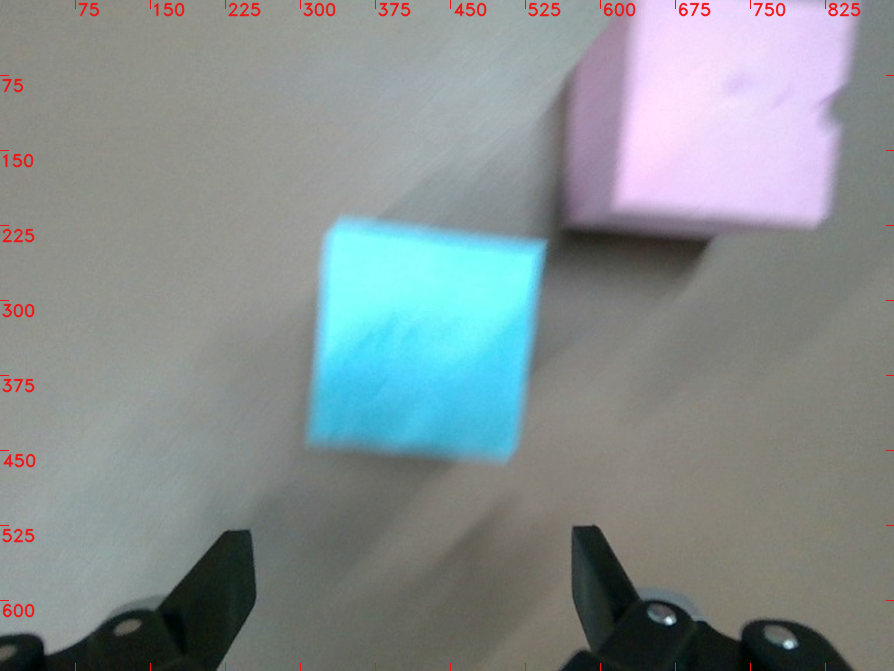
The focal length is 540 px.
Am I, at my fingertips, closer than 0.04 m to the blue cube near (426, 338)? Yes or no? No.
